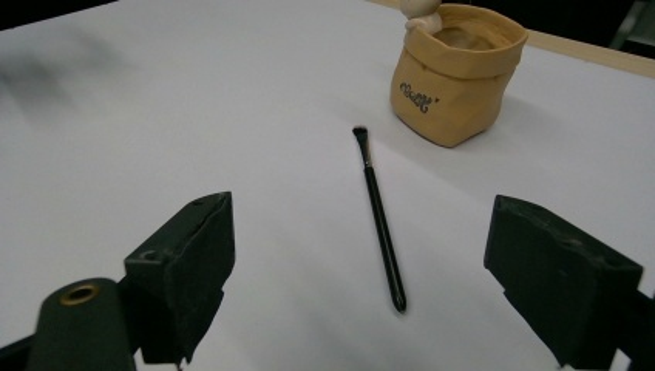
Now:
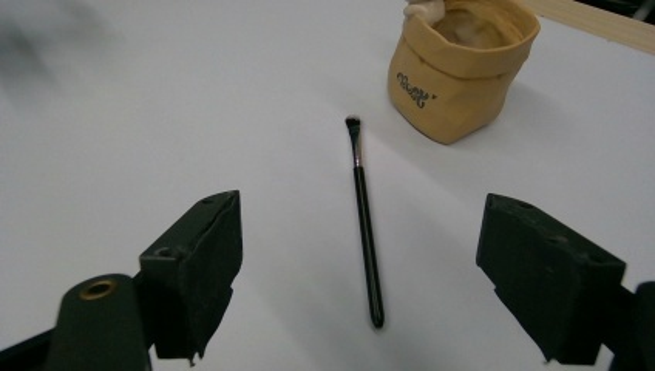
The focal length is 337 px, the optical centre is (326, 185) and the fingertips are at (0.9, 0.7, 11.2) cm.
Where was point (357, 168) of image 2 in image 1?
[368, 169]
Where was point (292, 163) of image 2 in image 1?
[304, 167]
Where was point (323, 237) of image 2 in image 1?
[338, 232]
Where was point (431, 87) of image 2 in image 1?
[434, 91]
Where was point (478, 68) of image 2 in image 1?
[477, 69]
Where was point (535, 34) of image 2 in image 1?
[524, 40]
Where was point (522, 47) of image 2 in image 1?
[514, 50]
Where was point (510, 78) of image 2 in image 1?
[505, 81]
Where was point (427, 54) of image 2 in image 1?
[428, 61]
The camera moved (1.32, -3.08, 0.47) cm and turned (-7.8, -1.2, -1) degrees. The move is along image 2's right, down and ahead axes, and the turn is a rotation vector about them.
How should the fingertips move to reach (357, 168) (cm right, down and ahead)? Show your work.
In image 1: (368, 169)
Lens distortion: small
With the camera's turn undone = (368, 169) rotated by (7.8, 1.2, 1) degrees = (377, 123)
Shift in y = 123 − 168 = -45 px
Pixels from centre = 123 − 185 = -62 px
Depth = (focal length × move down − pixels from centre × move ahead) / shift = (337 × (-3.08) − (-62) × 0.47) / (-45) = (-1037.96 − (-29.14)) / (-45) = -1008.82 / (-45) = 22.4 cm
Right of the camera = (x − centre x) × depth / focal length = (357 − 326) × 22.4 / 337 = 2.1 cm
Down from the camera = (y − centre y) × depth / focal length = (168 − 185) × 22.4 / 337 = -1.1 cm
Offset = (right, down, depth) − fingertips = (2.1, -1.1, 22.4) − (0.9, 0.7, 11.2) = (1.2, -1.8, 11.2) cm
Between the fingers? no
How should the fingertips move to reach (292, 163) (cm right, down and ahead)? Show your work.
In image 1: (304, 167)
Lens distortion: small
With the camera's turn undone = (304, 167) rotated by (7.8, 1.2, 1) degrees = (312, 120)
Shift in y = 120 − 163 = -43 px
Pixels from centre = 120 − 185 = -65 px
Depth = (focal length × move down − pixels from centre × move ahead) / shift = (337 × (-3.08) − (-65) × 0.47) / (-43) = (-1037.96 − (-30.55)) / (-43) = -1007.41 / (-43) = 23.4 cm
Right of the camera = (x − centre x) × depth / focal length = (292 − 326) × 23.4 / 337 = -2.4 cm
Down from the camera = (y − centre y) × depth / focal length = (163 − 185) × 23.4 / 337 = -1.5 cm
Offset = (right, down, depth) − fingertips = (-2.4, -1.5, 23.4) − (0.9, 0.7, 11.2) = (-3.3, -2.2, 12.2) cm
Between the fingers? no
